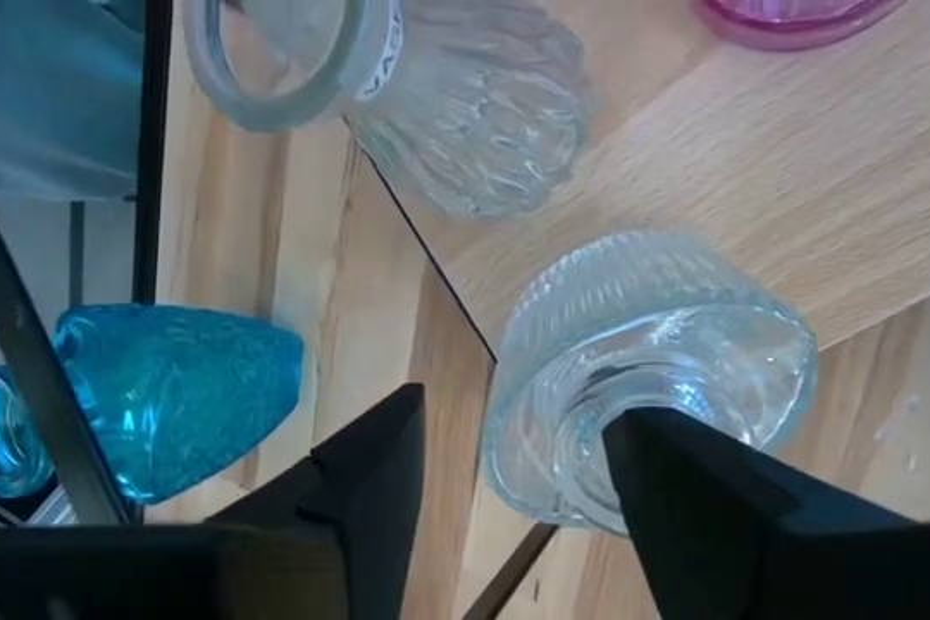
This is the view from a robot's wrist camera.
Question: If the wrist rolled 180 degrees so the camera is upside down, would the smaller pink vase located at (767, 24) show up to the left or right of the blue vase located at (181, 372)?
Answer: Left.

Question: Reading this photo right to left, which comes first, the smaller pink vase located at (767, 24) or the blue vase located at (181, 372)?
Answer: The smaller pink vase.

